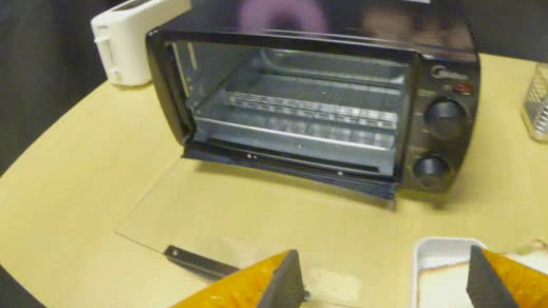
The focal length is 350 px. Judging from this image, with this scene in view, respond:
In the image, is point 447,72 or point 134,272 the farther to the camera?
point 134,272

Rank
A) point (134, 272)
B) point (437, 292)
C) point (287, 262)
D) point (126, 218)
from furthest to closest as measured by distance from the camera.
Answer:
point (126, 218) > point (134, 272) > point (437, 292) > point (287, 262)

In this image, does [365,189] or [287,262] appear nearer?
[287,262]

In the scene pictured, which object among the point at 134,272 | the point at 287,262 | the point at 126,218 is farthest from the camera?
the point at 126,218

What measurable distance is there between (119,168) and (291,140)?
0.282 metres

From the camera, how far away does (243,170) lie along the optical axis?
1.495 feet

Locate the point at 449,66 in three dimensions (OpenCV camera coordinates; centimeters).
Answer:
(13.6, -7.9, 23.9)

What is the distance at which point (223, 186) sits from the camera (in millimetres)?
441

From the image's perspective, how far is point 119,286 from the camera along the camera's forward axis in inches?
13.73

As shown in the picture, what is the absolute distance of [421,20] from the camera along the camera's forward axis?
0.304 metres

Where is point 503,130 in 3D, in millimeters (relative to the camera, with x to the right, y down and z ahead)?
(339, -36, 434)

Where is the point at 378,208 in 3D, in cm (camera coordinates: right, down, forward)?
(11.6, 7.3, 37.8)

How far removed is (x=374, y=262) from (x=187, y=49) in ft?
1.118

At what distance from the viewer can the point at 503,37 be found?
0.609 meters

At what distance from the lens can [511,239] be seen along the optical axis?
307 mm

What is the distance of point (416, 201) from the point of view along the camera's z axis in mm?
374

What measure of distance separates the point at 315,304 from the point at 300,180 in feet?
0.579

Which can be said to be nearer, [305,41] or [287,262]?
[287,262]

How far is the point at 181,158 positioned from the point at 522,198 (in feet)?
1.526

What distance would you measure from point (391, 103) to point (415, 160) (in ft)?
0.566

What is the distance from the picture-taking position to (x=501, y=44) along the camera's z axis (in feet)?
2.054

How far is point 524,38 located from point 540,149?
39.3 centimetres

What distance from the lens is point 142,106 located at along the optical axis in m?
0.637
